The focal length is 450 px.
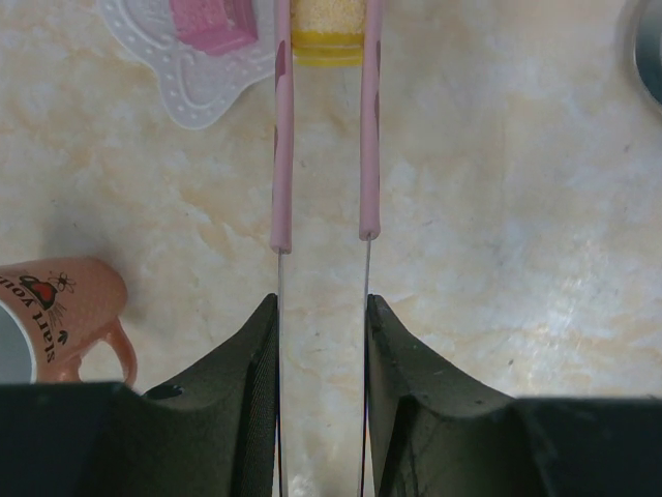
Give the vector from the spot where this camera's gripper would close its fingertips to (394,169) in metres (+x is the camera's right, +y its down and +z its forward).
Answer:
(0.036, -0.061, 0.089)

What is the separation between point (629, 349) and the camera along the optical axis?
23.8 centimetres

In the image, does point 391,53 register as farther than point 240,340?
Yes

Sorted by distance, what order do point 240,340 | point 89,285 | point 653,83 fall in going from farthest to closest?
point 89,285 > point 653,83 > point 240,340

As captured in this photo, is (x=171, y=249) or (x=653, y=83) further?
(x=171, y=249)

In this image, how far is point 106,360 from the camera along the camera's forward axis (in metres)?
0.296

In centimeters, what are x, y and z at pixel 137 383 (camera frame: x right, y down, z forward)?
(-13.0, 9.1, 29.7)

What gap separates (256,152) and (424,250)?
0.353ft

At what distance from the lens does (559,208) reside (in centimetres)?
22.9

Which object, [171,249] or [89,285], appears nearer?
[89,285]

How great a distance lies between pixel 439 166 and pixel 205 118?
0.123 m

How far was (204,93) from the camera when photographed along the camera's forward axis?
0.744 ft

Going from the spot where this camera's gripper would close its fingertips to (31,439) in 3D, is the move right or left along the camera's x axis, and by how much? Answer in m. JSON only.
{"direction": "left", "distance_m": 0.019}

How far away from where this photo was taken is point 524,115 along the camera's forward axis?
22.2cm

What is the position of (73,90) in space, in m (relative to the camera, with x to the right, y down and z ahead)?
(-0.152, -0.093, 0.259)

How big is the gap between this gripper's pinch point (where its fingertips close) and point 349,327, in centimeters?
11.7

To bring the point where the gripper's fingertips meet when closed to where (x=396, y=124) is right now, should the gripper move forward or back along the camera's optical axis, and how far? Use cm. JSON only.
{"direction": "forward", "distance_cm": 8.4}

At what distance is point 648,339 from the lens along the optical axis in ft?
0.770

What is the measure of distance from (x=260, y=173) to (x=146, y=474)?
22.3 cm

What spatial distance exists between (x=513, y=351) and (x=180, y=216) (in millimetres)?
206

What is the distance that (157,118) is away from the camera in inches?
10.01

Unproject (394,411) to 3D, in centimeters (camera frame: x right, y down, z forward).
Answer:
(1.1, 2.9, 8.0)

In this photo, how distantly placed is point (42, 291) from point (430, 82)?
21.8 centimetres

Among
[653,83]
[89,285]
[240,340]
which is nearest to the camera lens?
[240,340]

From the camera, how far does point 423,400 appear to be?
6.7cm

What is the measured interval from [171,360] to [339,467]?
12.8 cm

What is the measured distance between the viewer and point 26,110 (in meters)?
0.267
